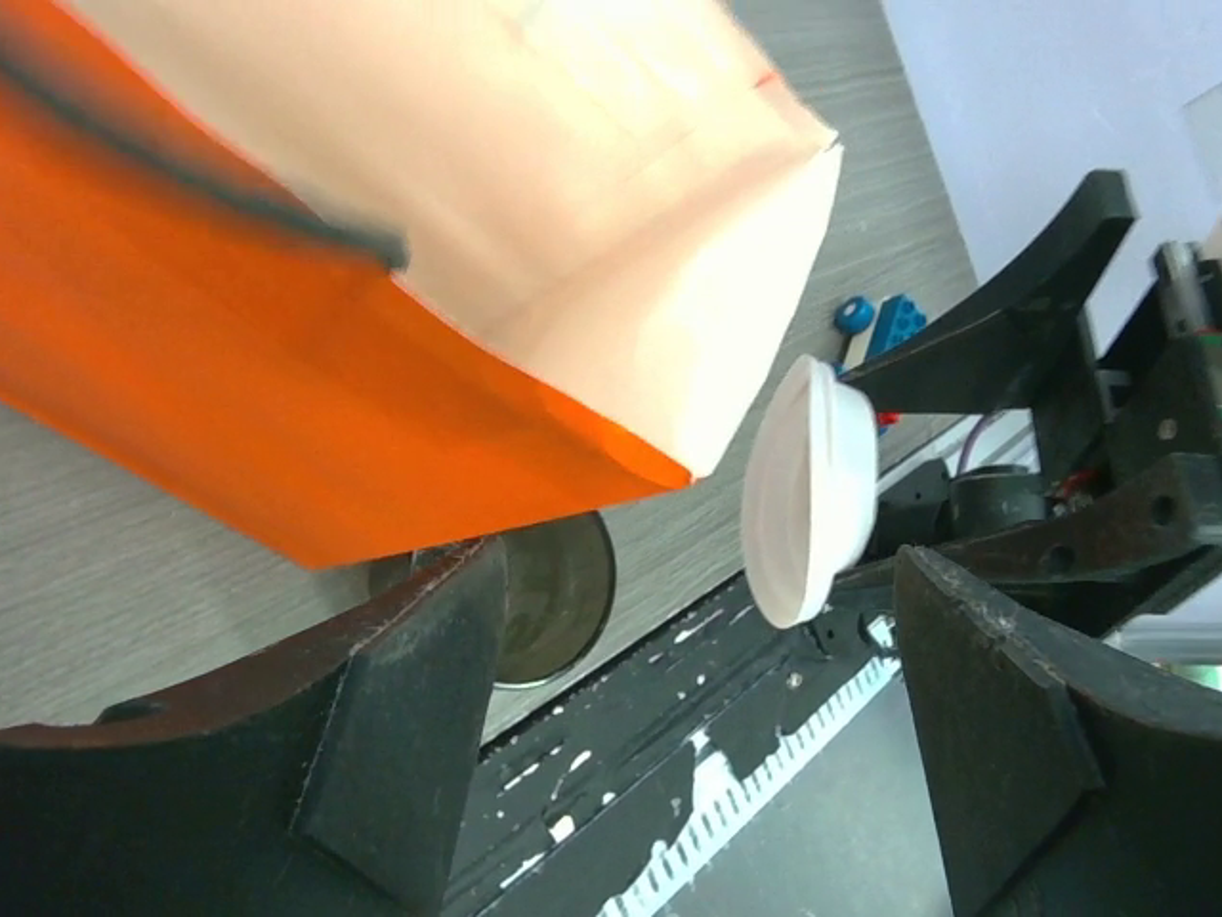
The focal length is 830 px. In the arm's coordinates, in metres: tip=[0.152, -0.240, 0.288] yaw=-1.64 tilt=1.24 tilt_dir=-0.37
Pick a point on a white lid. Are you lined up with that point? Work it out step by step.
White lid: at (810, 467)
Where the gripper would land if lowered straight down: (289, 627)
Offset right in the image ≈ 0.087 m
Offset up in the image ≈ 0.041 m
Image right, in the arm's axes = (cos(yaw), sin(yaw)) = (cos(-1.64), sin(-1.64)) = (-0.069, -0.998)
Image up, in the arm's axes = (-sin(yaw), cos(yaw)) = (0.998, -0.069)
Move = offset right × image right + offset up × image up = 0.087 × (-0.069, -0.998) + 0.041 × (0.998, -0.069) = (0.035, -0.090) m
Goal = tip + move = (0.152, -0.240) + (0.035, -0.090) = (0.187, -0.330) m
Length of the move = √(0.035² + (-0.090)²) = 0.097 m
Lined up (within 0.02 m)? 0.097 ≥ 0.02, so no
